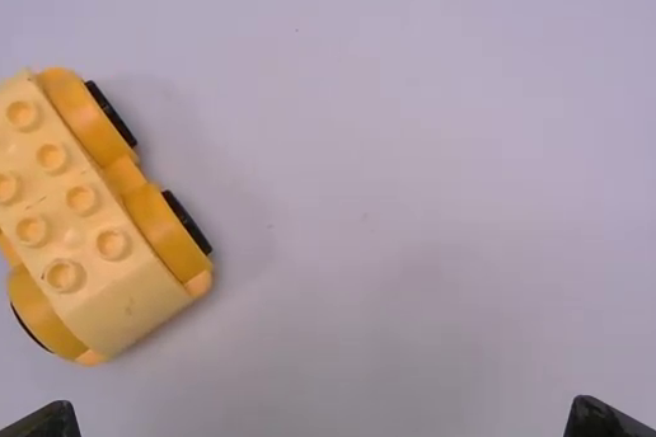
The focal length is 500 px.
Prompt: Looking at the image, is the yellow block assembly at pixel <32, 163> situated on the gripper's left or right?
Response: left

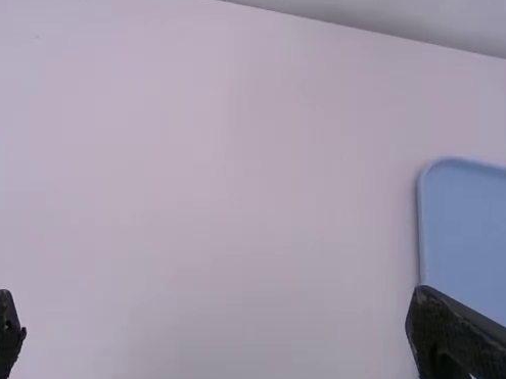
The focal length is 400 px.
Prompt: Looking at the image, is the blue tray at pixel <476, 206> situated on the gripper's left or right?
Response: right

